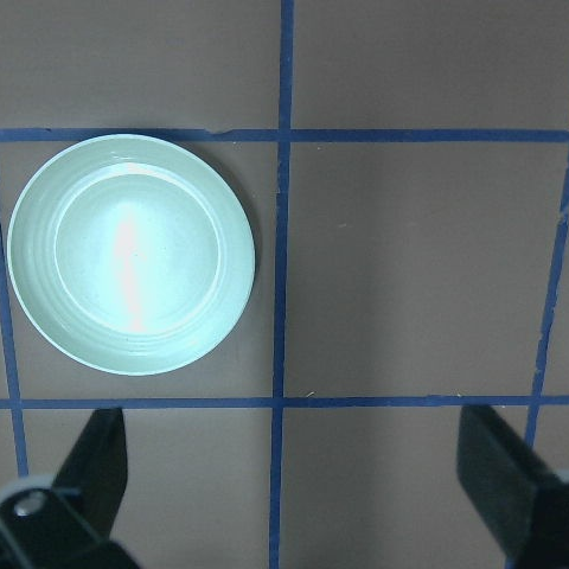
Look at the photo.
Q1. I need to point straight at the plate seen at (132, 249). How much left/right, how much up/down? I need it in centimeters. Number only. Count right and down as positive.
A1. [-11.8, -0.2]

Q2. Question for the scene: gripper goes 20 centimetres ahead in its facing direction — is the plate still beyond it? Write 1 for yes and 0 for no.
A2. 1

